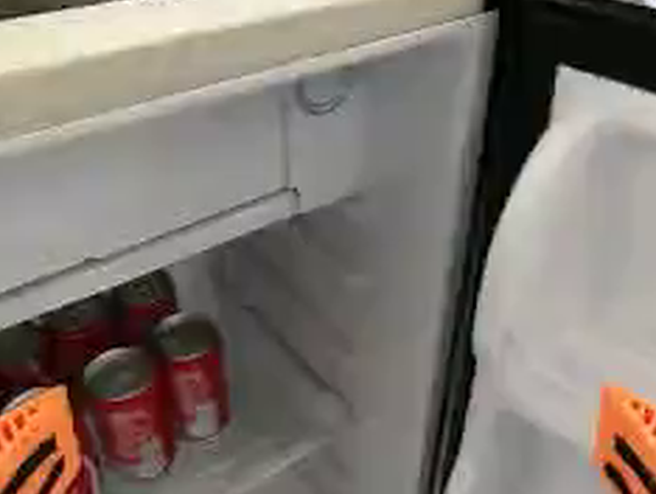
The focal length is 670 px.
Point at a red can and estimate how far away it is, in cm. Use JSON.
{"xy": [192, 355], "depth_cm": 52.2}
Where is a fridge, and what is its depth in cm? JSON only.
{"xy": [522, 189], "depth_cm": 28.1}
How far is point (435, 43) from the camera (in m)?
0.337
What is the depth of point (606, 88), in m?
0.285
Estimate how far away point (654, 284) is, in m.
0.306
